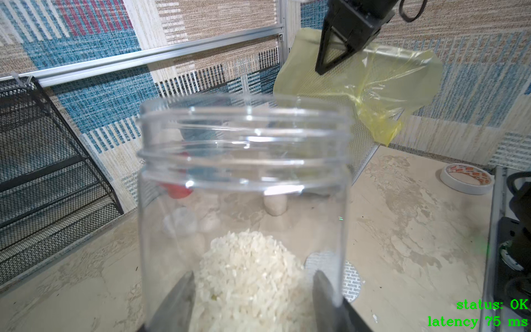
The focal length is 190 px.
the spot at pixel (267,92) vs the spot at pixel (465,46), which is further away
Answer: the spot at pixel (267,92)
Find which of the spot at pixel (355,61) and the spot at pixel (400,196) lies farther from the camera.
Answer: the spot at pixel (400,196)
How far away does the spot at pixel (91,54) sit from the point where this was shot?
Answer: about 0.438m
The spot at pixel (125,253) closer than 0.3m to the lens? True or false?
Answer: false
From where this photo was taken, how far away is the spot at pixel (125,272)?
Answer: about 0.421m
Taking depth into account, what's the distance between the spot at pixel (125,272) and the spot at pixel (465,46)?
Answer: about 0.978m
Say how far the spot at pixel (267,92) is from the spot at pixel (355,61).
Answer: about 0.616m
